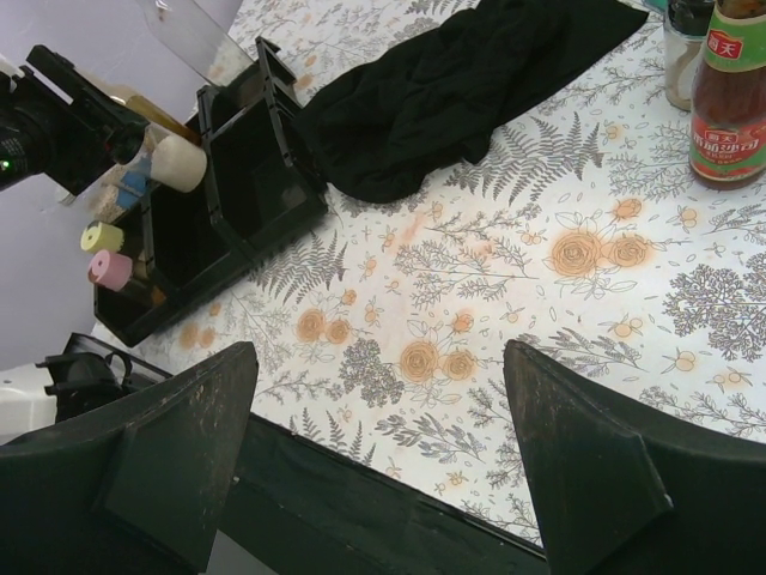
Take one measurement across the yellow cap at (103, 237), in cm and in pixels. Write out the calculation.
Physical size ≈ 5.5 cm
Endpoints: (81, 237), (123, 237)
Size in pixels = 123 − 81 = 42 px
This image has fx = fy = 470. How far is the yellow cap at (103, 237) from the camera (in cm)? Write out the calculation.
Distance from the camera = focal length × physical size / size in pixels = 470 × 5.5 / 42 = 61.5 cm
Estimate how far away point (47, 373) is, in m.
0.499
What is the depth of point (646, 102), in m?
0.418
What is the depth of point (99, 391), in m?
0.513
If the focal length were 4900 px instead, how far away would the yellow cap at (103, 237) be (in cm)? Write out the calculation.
Distance from the camera = focal length × physical size / size in pixels = 4900 × 5.5 / 42 = 641.7 cm
